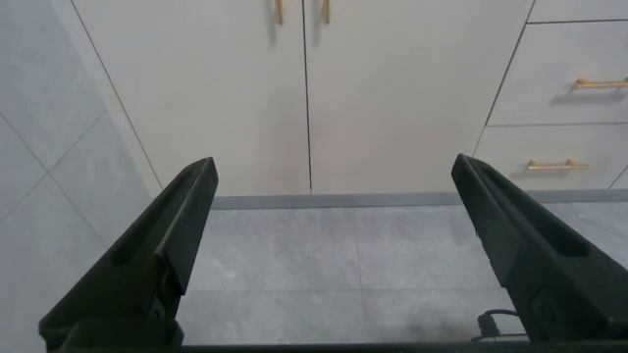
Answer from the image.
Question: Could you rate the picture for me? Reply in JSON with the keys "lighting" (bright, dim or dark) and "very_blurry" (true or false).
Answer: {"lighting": "bright", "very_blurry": false}

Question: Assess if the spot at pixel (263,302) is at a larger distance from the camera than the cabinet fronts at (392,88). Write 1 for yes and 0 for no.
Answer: 1

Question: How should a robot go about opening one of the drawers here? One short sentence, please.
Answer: Grip its gold-coloured bar handle and pull it straight out gently.

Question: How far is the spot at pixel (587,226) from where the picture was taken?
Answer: 95.9cm or so.

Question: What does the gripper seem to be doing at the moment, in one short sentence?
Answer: It is holding nothing between its open jaws and facing some closed cabinets, though the exact task isn't clear.

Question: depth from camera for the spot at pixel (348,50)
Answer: It's roughly 63.9cm from the lens.

